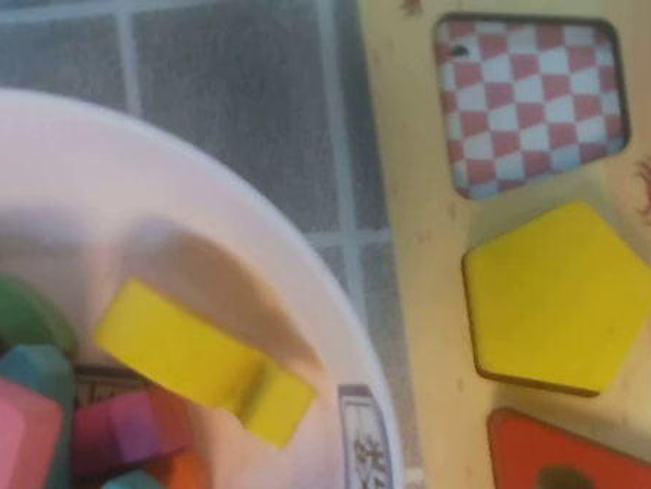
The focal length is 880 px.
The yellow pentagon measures 36 mm across.
